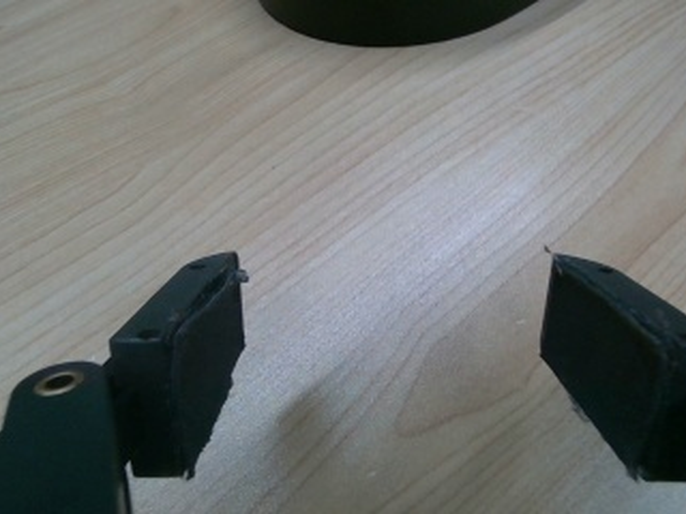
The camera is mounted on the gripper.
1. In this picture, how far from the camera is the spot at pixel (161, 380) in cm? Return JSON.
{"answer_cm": 6.9}
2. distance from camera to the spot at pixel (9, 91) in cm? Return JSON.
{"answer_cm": 20.8}
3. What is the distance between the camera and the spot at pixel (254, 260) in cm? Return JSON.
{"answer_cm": 14.6}
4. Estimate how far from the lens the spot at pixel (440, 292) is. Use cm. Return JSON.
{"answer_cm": 13.3}
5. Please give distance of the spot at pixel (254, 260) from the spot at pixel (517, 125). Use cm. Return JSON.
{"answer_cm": 10.3}
